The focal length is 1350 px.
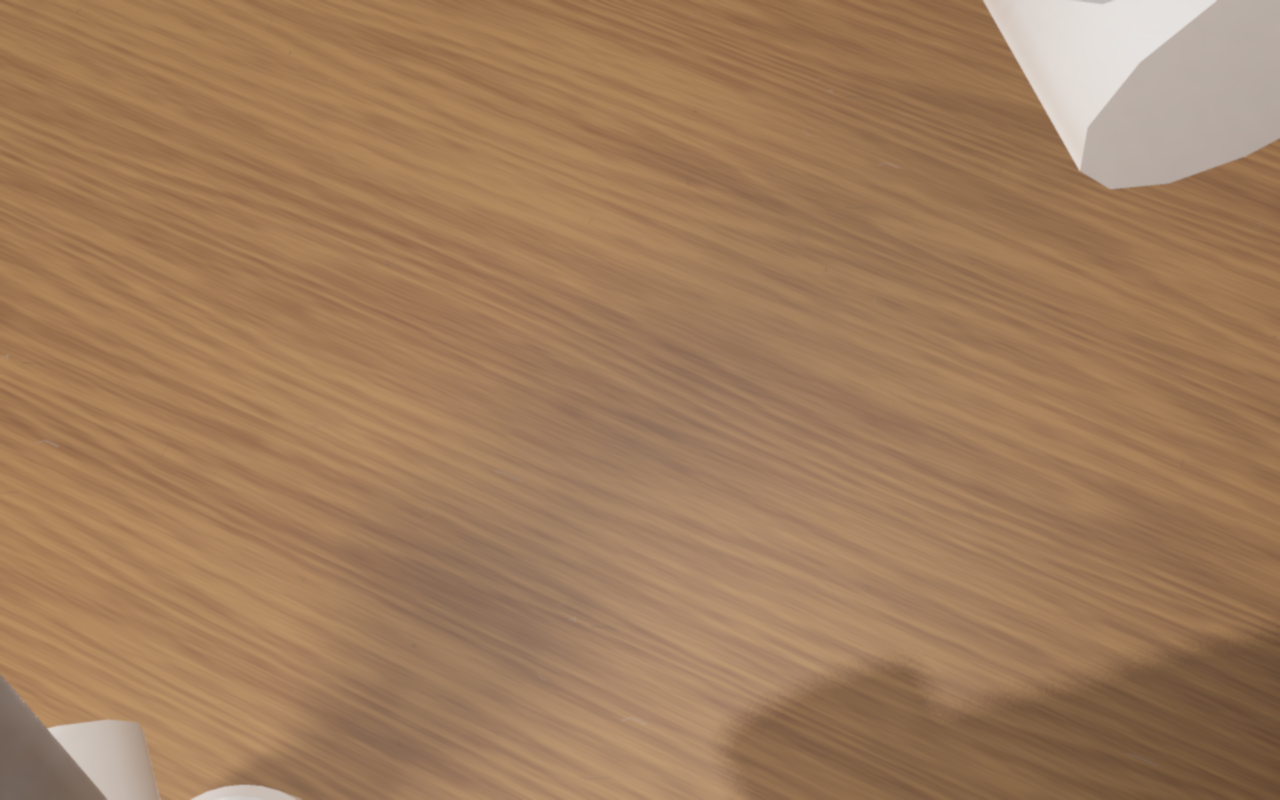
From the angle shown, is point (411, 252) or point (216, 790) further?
point (411, 252)

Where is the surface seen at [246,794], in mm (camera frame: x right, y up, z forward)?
(-132, -132, 452)

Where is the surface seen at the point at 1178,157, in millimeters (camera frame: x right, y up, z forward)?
(72, 33, 181)

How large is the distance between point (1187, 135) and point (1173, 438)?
38.3cm

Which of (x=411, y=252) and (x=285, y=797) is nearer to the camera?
(x=285, y=797)

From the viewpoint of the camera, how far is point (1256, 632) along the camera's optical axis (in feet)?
1.65

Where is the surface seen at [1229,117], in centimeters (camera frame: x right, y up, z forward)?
(7.6, 3.7, 17.5)

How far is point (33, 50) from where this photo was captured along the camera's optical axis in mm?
601

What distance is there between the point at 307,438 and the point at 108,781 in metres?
0.24

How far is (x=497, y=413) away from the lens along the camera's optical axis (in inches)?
21.12

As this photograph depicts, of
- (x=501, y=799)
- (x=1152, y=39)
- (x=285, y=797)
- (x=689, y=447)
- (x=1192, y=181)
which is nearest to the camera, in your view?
(x=1152, y=39)

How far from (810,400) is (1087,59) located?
38.1 cm

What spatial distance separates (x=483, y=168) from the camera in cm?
57.7

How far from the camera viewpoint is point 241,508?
20.60 inches

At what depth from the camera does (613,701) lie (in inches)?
19.50

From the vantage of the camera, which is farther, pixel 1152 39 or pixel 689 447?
pixel 689 447

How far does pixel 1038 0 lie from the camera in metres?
0.16

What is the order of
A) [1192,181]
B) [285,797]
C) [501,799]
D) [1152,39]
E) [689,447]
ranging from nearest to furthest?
1. [1152,39]
2. [285,797]
3. [501,799]
4. [689,447]
5. [1192,181]

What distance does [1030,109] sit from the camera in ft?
1.92

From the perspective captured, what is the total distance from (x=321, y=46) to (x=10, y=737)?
0.47 m

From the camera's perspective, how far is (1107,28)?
15.4 centimetres
